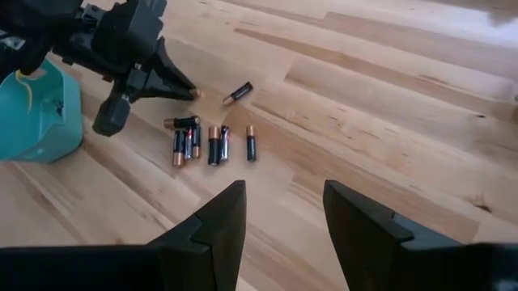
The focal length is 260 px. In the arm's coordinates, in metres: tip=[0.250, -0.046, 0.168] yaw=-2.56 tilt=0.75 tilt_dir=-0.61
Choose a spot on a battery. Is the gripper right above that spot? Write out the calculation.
Battery: pixel (225, 129)
Spot straight below the gripper: (331, 217)
Error right in the picture ≈ -0.121 m
Error up in the picture ≈ 0.108 m
Picture right, in the arm's axes = (cos(yaw), sin(yaw)) = (cos(-2.56), sin(-2.56)) = (-0.836, -0.549)
Picture up, in the arm's axes = (-sin(yaw), cos(yaw)) = (0.549, -0.836)
Move = error right * picture right + error up * picture up = -0.121 * (-0.836, -0.549) + 0.108 * (0.549, -0.836) = (0.160, -0.024) m
New position = tip + move = (0.250, -0.046) + (0.160, -0.024) = (0.410, -0.070) m
Length of the move = sqrt(0.160^2 + (-0.024)^2) = 0.162 m
Lined up (within 0.02 m)? 0.162 >= 0.02, so no
